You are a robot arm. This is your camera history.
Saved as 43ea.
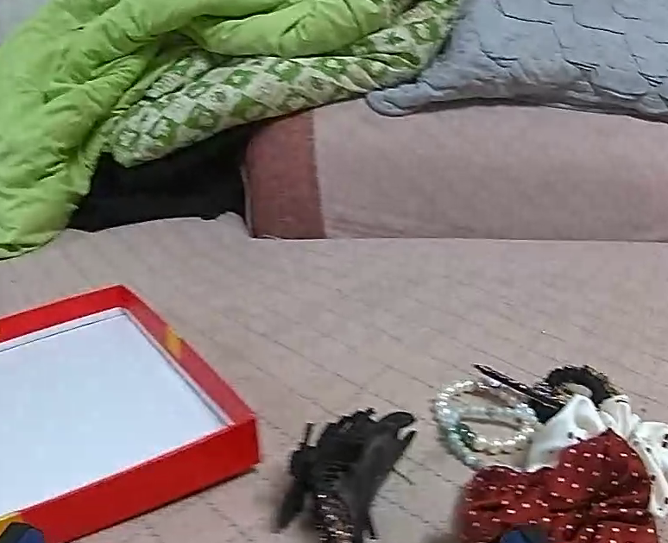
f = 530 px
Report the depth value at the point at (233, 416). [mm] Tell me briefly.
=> It's 287 mm away.
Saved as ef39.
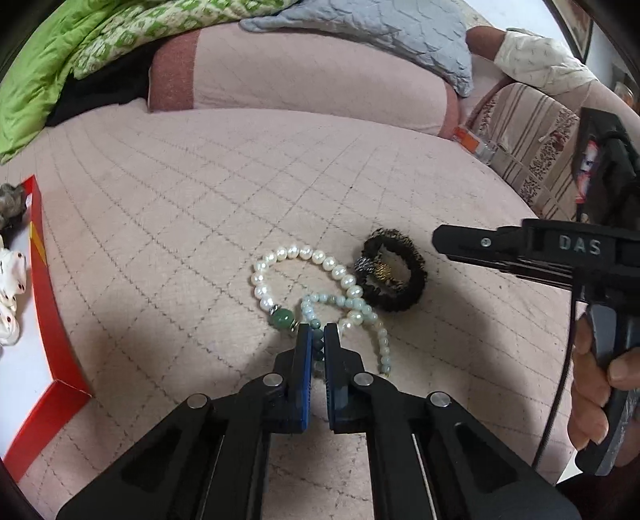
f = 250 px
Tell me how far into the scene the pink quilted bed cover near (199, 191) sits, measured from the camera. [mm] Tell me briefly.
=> Depth: 186 mm.
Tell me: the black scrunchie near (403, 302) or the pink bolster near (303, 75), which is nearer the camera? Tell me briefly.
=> Should be the black scrunchie.
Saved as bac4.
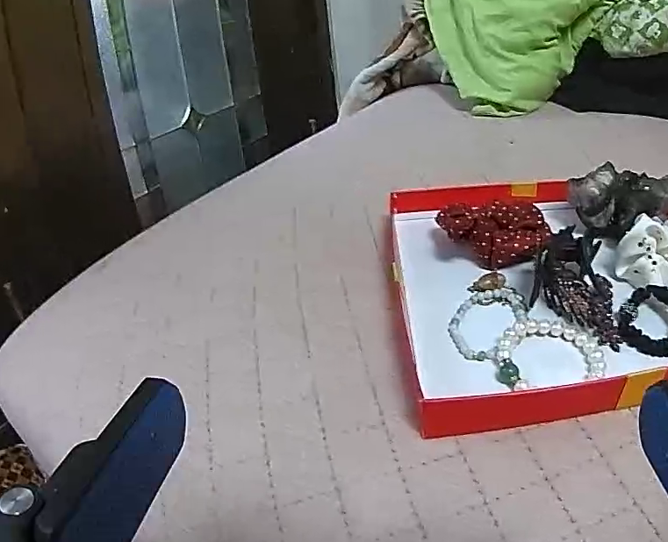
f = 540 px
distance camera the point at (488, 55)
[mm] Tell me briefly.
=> 699 mm, roughly.
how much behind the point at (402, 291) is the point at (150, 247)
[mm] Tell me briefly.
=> That's about 173 mm.
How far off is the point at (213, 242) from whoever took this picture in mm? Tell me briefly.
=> Approximately 507 mm.
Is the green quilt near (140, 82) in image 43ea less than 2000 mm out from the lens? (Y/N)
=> Y
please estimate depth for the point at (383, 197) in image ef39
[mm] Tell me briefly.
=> It's 250 mm away.
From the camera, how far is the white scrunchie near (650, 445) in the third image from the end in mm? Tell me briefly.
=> Roughly 229 mm from the viewpoint.
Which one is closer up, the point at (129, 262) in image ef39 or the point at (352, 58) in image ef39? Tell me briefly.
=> The point at (129, 262) in image ef39 is in front.
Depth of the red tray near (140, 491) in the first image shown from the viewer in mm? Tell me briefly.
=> It's roughly 223 mm from the lens.
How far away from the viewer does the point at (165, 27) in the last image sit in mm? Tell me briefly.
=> Roughly 868 mm from the viewpoint.
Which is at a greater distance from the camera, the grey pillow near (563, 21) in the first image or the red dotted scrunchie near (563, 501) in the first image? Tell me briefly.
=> That's the grey pillow.
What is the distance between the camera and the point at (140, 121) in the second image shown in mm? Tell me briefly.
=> Estimated at 268 mm.
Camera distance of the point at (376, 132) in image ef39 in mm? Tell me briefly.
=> That's 404 mm.
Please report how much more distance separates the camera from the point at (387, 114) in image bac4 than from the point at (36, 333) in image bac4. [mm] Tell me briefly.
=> That's about 348 mm.
